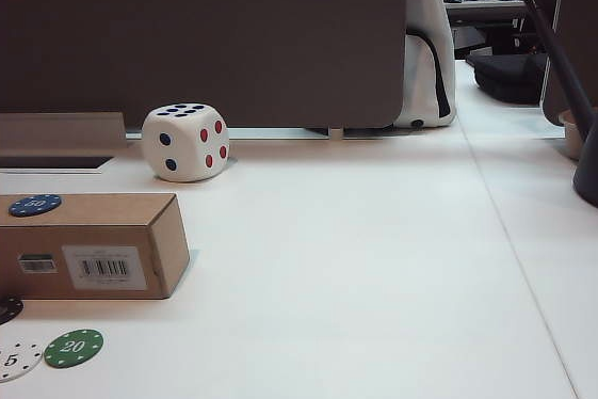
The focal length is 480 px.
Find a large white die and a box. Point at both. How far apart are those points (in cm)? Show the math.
Large white die: pixel (186, 136), depth ≈ 58.4 cm
Box: pixel (102, 245), depth ≈ 37.6 cm
Gap across the image ≈ 13.3 cm
Depth gap = 58.4 − 37.6 = 20.8 cm
Straight-line distance = √(gap across the image² + depth gap²) = √(13.3² + 20.8²) = 24.7 cm
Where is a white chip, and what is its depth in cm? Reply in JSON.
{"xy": [15, 356], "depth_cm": 34.1}
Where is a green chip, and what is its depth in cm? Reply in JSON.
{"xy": [74, 347], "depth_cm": 34.7}
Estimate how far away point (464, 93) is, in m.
1.010
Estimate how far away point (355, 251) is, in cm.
45.7
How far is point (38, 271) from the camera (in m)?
0.389
